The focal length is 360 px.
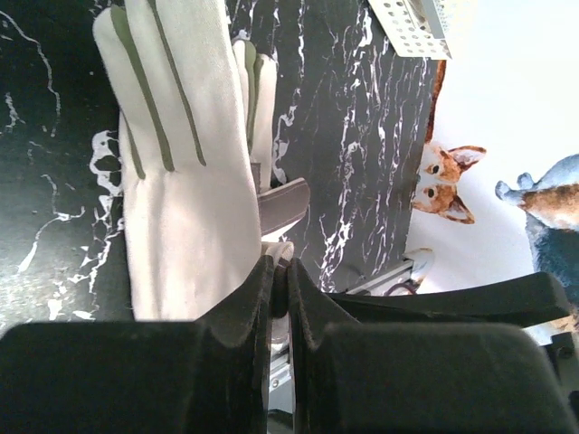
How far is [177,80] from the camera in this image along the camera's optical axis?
6.68 inches

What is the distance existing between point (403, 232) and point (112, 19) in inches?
23.34

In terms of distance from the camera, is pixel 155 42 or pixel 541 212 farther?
pixel 541 212

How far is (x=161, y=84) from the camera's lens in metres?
0.18

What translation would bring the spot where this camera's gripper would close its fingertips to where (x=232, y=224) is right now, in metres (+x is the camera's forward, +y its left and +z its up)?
(0.020, 0.023, 0.016)

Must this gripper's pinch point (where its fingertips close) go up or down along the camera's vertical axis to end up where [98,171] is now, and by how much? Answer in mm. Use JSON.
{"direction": "up", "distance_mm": 50}

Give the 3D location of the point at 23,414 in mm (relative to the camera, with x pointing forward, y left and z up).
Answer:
(29, 22, -16)

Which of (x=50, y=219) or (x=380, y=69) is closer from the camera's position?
(x=50, y=219)

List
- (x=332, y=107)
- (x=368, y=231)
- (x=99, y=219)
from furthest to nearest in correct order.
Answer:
(x=368, y=231) → (x=332, y=107) → (x=99, y=219)

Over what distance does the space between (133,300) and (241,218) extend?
0.14 m

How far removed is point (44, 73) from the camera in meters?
0.20

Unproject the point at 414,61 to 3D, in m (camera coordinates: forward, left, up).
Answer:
(0.542, -0.204, 0.245)

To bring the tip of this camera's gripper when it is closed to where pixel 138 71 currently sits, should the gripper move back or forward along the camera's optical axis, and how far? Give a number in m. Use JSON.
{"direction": "forward", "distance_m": 0.040}

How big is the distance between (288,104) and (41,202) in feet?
0.76

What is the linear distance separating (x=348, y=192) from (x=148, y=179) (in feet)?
1.00

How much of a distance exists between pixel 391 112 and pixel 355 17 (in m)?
0.16

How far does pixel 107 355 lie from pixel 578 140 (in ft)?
2.38

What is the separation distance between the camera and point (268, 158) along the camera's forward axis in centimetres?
33.9

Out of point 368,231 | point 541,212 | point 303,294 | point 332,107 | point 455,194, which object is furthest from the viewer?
point 455,194

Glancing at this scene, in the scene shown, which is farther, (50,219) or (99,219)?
(99,219)

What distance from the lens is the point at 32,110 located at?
0.640 feet

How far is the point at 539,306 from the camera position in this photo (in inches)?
6.18

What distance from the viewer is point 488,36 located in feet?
2.04

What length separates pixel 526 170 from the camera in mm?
603

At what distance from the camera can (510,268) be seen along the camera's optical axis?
2.067 ft

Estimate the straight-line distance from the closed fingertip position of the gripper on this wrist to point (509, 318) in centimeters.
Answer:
11.1

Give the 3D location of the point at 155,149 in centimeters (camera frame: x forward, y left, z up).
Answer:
(21.6, 7.8, 4.3)
